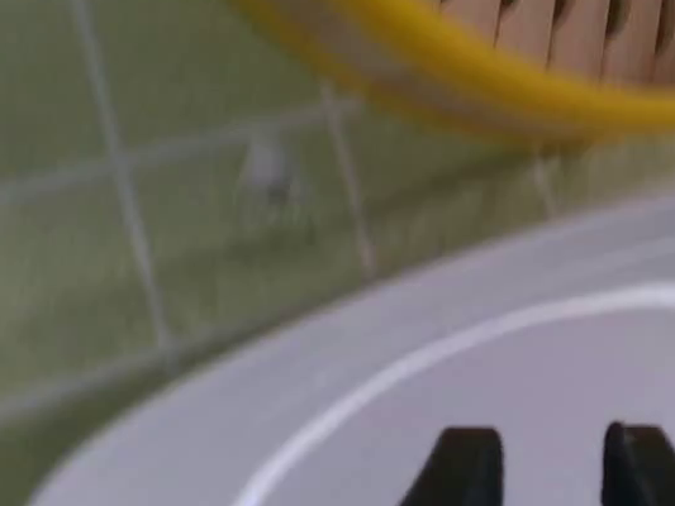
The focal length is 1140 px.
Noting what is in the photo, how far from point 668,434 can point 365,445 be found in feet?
0.270

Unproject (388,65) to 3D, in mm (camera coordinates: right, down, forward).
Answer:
(10, -37, 226)

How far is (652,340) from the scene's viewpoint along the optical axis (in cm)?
28.5

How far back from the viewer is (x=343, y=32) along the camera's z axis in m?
0.222

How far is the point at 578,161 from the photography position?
0.920 feet

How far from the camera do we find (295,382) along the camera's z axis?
0.256m

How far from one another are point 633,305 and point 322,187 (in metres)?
0.086

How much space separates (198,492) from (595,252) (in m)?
0.109

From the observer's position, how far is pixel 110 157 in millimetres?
248

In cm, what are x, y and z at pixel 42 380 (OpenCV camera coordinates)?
(-5.9, 2.6, 24.5)

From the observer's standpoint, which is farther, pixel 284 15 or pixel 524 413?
pixel 524 413

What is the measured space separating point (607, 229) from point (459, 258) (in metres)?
0.040

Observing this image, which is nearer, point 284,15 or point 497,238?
point 284,15

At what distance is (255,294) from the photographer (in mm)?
258

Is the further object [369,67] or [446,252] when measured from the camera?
[446,252]

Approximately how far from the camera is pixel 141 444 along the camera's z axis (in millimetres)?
244

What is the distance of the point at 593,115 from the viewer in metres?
0.218

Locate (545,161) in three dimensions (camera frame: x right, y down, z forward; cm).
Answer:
(5.1, -2.3, 27.8)

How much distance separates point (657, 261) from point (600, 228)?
0.020 m

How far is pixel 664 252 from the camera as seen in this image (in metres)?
0.284

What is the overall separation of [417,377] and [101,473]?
2.78 inches
